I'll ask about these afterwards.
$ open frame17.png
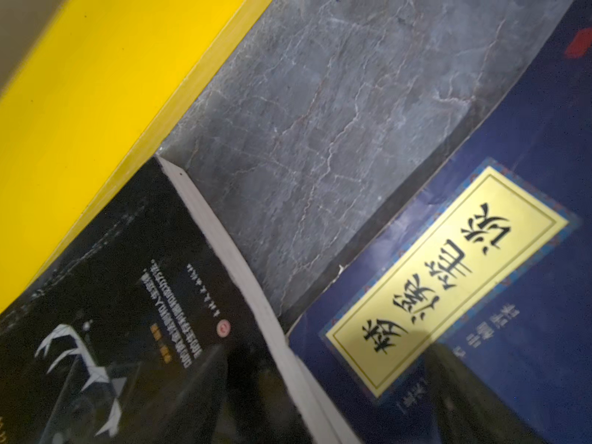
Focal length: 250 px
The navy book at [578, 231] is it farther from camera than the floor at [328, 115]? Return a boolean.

False

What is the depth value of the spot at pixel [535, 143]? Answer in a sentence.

The distance between the lens and the spot at pixel [535, 143] is 3.2 inches.

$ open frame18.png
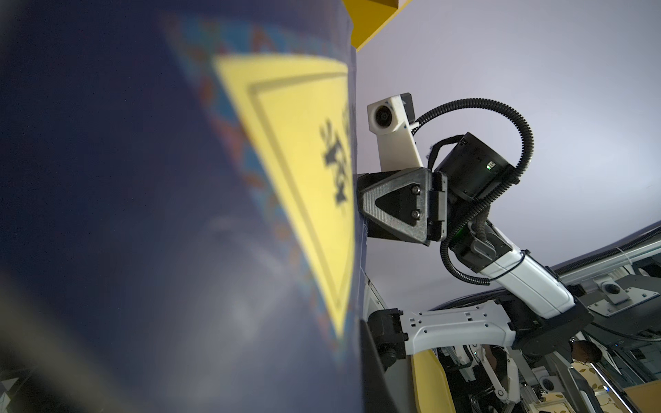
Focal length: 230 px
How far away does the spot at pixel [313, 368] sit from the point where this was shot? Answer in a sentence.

From where the picture was taken, the spot at pixel [313, 368] is about 2.5 inches away.

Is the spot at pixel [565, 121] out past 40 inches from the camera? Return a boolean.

False

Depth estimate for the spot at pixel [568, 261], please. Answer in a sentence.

The distance between the camera and the spot at pixel [568, 261] comes out to 26.0 inches.

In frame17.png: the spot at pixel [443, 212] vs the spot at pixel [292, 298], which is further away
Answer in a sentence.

Out of the spot at pixel [443, 212] and the spot at pixel [292, 298], the one further from the camera is the spot at pixel [292, 298].

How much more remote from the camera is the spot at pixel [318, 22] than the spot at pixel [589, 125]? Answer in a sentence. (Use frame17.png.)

The depth gap between the spot at pixel [589, 125] and the farther spot at pixel [318, 22] is 2.1 inches.

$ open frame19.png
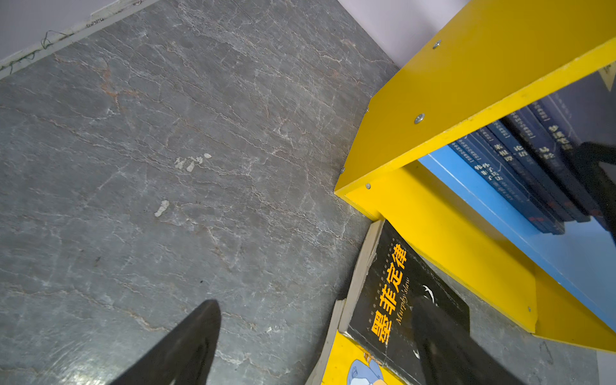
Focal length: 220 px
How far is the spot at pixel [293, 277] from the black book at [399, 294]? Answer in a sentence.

The actual distance between the spot at pixel [293, 277] and the black book at [399, 294] is close to 5.6 inches.

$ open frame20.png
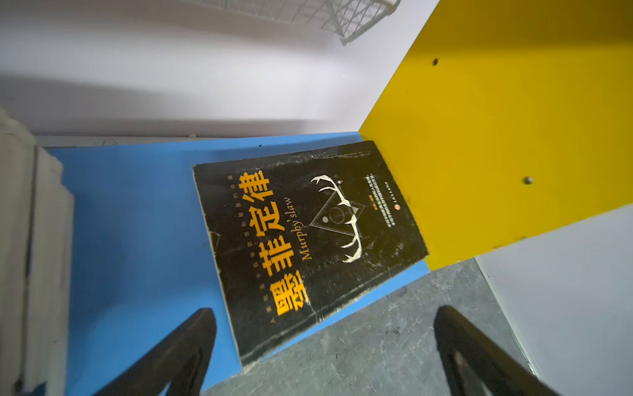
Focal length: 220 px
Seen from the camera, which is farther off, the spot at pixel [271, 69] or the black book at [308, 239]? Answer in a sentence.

Comparing the black book at [308, 239] and the spot at pixel [271, 69], the more distant object is the spot at pixel [271, 69].

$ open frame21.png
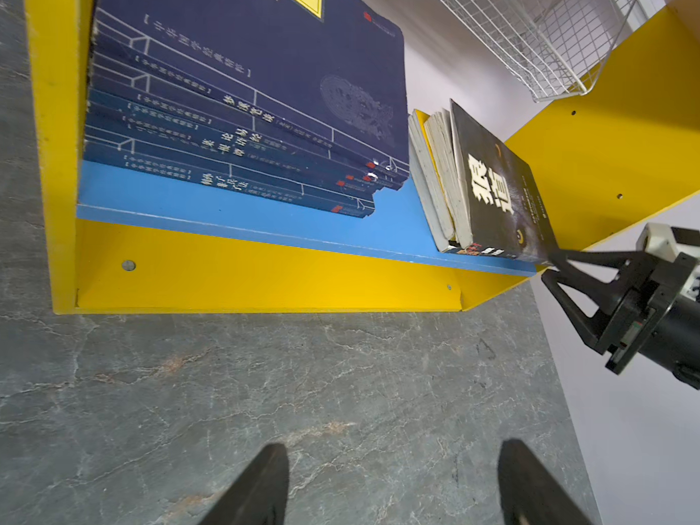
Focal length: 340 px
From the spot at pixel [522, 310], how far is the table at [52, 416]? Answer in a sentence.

Between the spot at pixel [522, 310] and the table at [52, 416], the distance is 27.6 inches.

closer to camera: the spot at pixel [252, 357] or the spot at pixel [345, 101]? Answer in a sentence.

Between the spot at pixel [252, 357] and the spot at pixel [345, 101], the one that comes first in depth is the spot at pixel [345, 101].

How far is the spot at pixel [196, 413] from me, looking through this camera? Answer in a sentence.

Judging by eye, the spot at pixel [196, 413] is 11.9 inches from the camera.

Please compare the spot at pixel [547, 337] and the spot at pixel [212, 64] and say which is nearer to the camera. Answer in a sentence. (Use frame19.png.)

Checking the spot at pixel [547, 337] against the spot at pixel [212, 64], the one with less depth is the spot at pixel [212, 64].

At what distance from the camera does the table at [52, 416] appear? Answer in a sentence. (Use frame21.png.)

The z-distance from the camera to the table at [52, 416] is 10.2 inches.

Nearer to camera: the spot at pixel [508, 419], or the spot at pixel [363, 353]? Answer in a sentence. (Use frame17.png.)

Checking the spot at pixel [508, 419] against the spot at pixel [363, 353], the one with less depth is the spot at pixel [508, 419].

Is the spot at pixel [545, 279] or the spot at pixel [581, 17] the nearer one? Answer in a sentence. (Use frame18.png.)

Looking at the spot at pixel [545, 279] and the spot at pixel [581, 17], the camera sits closer to the spot at pixel [545, 279].

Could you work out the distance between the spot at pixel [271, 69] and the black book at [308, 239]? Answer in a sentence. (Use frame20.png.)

The distance from the spot at pixel [271, 69] to the black book at [308, 239] is 11.4 inches.

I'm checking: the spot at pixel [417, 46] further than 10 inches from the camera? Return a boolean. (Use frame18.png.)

True

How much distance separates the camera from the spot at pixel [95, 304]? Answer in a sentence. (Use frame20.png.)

The distance between the camera and the spot at pixel [95, 304] comes out to 6.0 inches.

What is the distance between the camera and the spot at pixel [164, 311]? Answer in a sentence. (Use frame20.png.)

Measured from the camera, the spot at pixel [164, 311] is 6.4 inches away.

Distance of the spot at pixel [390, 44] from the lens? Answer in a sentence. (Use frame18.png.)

The image puts the spot at pixel [390, 44] at a depth of 23.4 inches.

